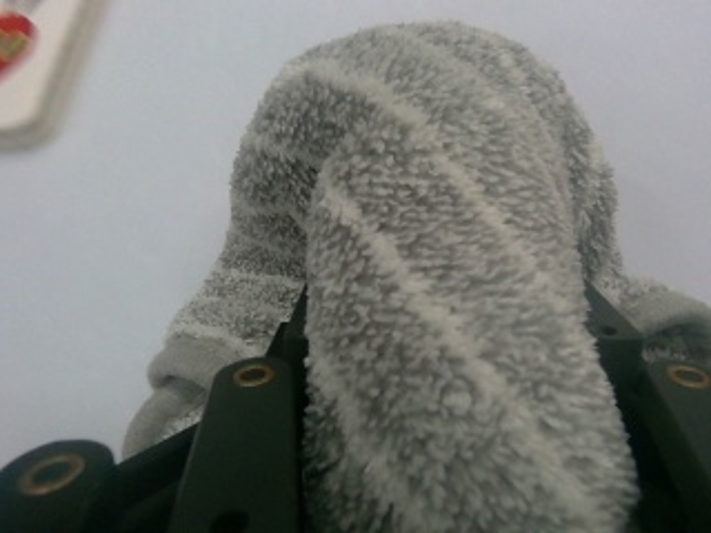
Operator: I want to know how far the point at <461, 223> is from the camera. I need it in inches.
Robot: 2.5 in
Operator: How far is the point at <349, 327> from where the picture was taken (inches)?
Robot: 2.5 in
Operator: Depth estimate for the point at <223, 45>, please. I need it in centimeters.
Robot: 20.3 cm
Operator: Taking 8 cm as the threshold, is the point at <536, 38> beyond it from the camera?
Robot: yes
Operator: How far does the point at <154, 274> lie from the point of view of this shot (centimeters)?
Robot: 15.9 cm
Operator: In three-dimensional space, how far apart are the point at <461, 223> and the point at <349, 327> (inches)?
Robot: 0.8 in
